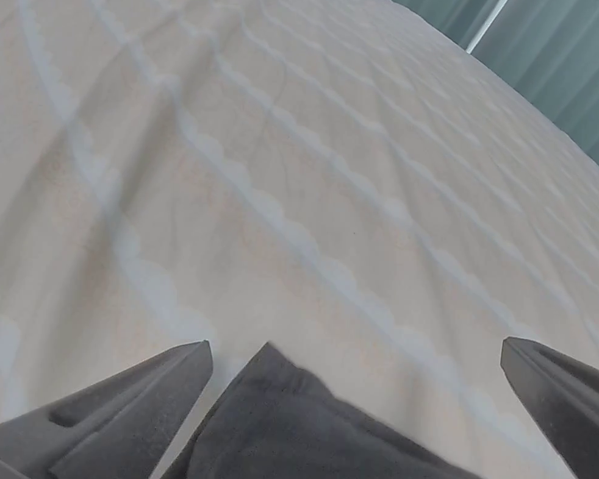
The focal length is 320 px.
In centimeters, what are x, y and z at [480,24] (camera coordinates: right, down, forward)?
(68.5, -82.6, 91.3)

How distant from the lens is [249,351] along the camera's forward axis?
13.7 centimetres

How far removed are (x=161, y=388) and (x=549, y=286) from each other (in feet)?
0.995

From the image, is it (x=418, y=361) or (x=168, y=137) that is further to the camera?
(x=168, y=137)

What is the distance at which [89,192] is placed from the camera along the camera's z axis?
0.480 ft

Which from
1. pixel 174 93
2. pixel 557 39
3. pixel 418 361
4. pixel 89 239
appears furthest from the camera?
pixel 557 39

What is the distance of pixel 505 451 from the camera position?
13.8 centimetres

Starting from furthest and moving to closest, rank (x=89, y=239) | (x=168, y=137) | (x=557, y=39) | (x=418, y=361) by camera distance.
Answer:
(x=557, y=39), (x=168, y=137), (x=418, y=361), (x=89, y=239)

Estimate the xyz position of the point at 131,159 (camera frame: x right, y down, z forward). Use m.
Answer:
(-0.095, -0.042, 0.166)

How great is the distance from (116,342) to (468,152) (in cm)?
36.5

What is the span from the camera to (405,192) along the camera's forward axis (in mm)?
236

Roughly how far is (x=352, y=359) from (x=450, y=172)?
0.219m

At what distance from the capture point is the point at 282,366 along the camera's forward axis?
135 mm

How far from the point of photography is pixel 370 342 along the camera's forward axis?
0.514 feet

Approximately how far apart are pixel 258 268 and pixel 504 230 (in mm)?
233

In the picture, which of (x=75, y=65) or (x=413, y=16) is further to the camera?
(x=413, y=16)

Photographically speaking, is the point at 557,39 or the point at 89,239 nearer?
the point at 89,239

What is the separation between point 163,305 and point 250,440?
6.5 centimetres

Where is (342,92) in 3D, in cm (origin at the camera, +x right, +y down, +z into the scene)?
(4.1, -14.7, 29.4)

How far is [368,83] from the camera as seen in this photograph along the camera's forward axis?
1.090 ft

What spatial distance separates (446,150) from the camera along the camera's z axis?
0.305 metres

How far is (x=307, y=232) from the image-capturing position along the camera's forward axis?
0.601 feet

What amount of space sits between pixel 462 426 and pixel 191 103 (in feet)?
0.860
